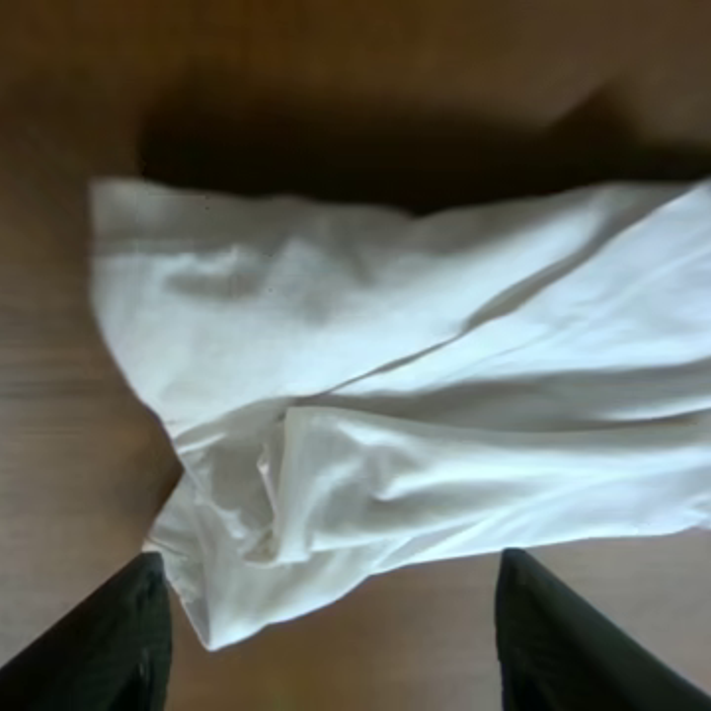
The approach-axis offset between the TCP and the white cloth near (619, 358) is 12.0 cm.
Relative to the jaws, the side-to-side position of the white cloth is 9.4 cm right.
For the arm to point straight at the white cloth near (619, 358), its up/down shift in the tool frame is 2.2 cm down.
